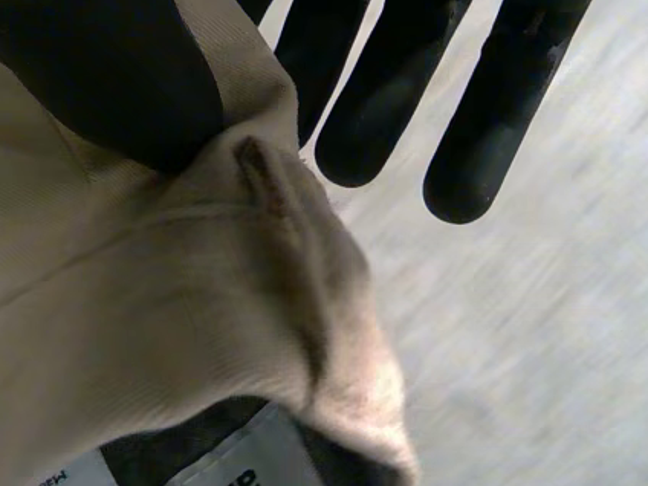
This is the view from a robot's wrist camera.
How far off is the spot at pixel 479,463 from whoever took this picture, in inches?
26.6
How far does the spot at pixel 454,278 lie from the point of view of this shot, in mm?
727
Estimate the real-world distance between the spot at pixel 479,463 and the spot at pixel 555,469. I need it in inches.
3.0
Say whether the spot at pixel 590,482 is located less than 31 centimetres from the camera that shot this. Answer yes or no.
no
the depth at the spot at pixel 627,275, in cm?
70.9
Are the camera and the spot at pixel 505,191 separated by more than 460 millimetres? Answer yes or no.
yes
